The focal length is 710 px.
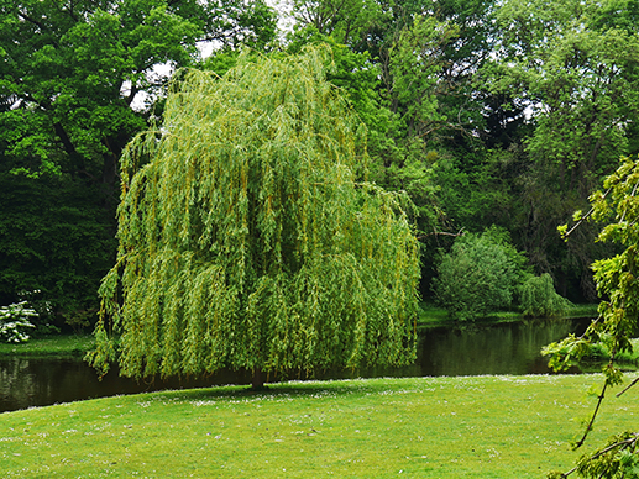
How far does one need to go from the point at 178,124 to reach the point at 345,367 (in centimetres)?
642

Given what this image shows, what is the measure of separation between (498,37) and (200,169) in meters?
41.0

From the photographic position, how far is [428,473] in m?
8.81

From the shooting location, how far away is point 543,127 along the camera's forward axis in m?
41.8

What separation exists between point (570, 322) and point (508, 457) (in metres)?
31.6

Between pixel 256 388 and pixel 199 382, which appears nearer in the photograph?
pixel 256 388

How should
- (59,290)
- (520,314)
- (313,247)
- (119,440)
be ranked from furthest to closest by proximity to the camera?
(520,314) > (59,290) > (313,247) > (119,440)

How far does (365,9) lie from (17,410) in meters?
26.9

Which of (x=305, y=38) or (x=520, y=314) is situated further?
(x=520, y=314)

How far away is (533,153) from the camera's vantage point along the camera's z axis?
42.7 meters

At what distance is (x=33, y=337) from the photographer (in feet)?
95.2

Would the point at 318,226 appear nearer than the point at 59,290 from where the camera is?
Yes

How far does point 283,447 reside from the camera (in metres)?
10.3

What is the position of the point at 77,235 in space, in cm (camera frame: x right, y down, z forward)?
(-1101, -20, 3134)

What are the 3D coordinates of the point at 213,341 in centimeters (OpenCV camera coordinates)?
(-209, 201, 1372)

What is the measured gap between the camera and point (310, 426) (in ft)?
38.4

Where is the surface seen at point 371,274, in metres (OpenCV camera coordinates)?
(1.11, 0.77, 15.41)

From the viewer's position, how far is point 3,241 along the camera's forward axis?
100 ft

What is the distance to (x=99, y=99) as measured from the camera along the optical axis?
99.9 feet

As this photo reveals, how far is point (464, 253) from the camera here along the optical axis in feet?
126

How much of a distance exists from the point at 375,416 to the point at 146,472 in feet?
15.5

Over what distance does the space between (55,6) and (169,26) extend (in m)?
5.42

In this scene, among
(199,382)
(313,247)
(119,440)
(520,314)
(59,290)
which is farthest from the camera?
(520,314)
